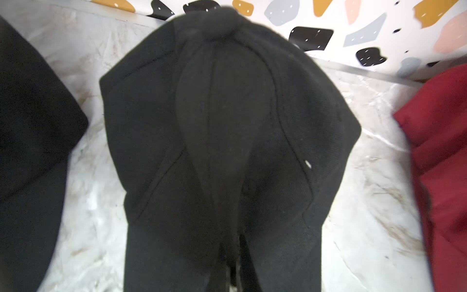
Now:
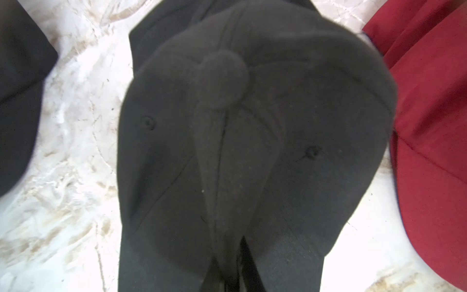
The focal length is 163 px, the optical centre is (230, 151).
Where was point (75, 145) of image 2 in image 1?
[112, 239]
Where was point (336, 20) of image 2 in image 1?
[370, 103]
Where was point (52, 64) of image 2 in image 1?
[81, 133]
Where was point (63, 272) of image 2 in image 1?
out of view
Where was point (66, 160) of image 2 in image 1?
[101, 259]
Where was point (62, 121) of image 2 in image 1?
[94, 207]
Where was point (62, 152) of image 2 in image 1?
[95, 248]
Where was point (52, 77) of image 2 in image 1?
[81, 149]
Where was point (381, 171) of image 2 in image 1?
[417, 254]
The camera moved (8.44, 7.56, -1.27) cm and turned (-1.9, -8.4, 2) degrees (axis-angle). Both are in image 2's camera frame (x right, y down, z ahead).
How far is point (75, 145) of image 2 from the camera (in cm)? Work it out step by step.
Same point in image 1: (112, 239)
Lens distortion: small, but non-square pixels can throw off triangulation
Estimated depth: about 17.0 cm
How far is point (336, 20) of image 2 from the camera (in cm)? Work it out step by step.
Same point in image 1: (370, 103)
Lens distortion: small, but non-square pixels can throw off triangulation
Estimated depth: about 20.0 cm
